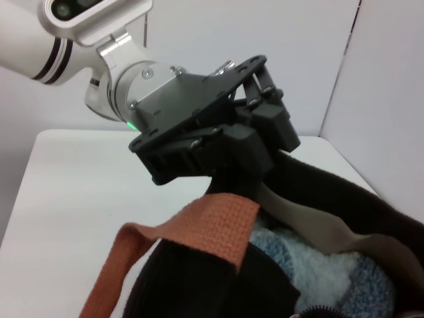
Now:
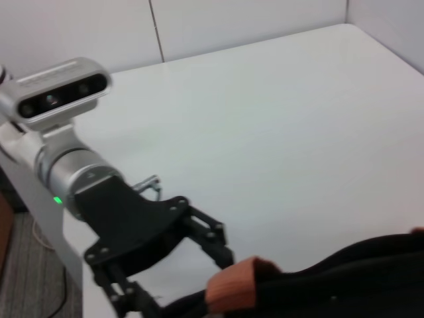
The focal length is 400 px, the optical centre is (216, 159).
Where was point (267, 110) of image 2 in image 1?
hidden
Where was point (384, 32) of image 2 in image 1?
[358, 156]
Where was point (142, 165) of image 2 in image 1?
[97, 235]
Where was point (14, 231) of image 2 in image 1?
out of view
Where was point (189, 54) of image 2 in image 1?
hidden
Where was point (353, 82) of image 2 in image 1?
hidden
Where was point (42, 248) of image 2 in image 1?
out of view
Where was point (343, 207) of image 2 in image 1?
out of view
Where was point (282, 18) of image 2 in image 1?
hidden
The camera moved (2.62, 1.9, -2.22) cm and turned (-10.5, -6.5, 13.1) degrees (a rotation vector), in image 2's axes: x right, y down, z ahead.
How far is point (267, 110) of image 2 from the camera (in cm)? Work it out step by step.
Match in image 1: hidden, so can't triangulate
Estimated depth ≈ 65.6 cm
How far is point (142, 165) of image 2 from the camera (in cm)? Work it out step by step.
Match in image 1: (97, 235)
Lens distortion: small
With the camera's turn undone = (97, 235) rotated by (10.5, 6.5, -13.1) degrees = (158, 179)
Shift in x = 158 − 142 = 16 px
Pixels from centre = 158 − 216 = -58 px
Depth = (focal length × move right − pixels from centre × move ahead) / shift = (400 × 2.62 − (-58) × (-2.22)) / 16 = (1048 − 128.76) / 16 = 919.24 / 16 = 57.5 cm
